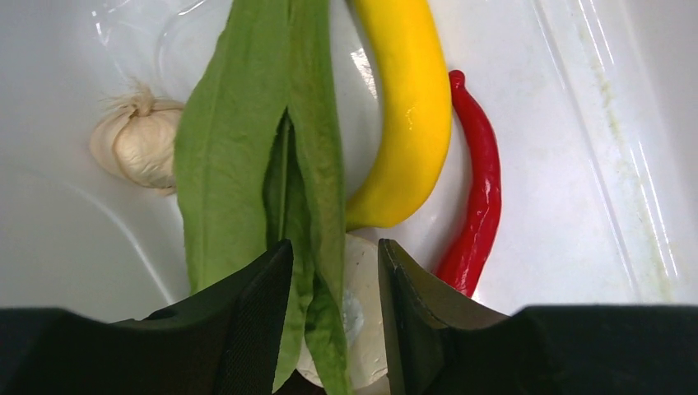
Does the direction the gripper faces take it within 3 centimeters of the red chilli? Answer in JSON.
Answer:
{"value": false}
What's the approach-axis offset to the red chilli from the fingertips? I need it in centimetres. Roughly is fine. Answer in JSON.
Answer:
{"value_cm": 1}
